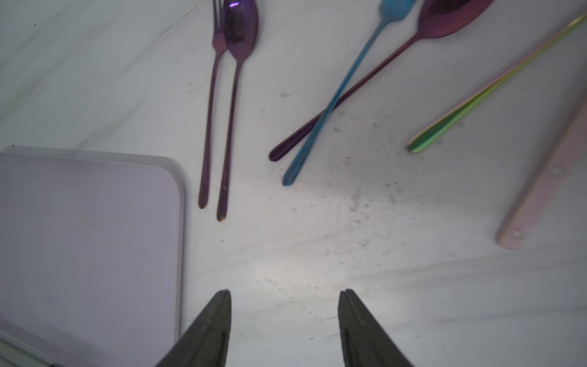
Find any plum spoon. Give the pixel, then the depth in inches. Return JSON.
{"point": [444, 22], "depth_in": 6.4}
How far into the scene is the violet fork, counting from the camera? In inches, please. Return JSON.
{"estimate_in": 8.7}
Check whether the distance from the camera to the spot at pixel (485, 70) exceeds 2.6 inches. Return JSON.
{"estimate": true}
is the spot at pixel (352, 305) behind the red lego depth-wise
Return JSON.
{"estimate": null}
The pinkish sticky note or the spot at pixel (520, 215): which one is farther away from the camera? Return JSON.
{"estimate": null}
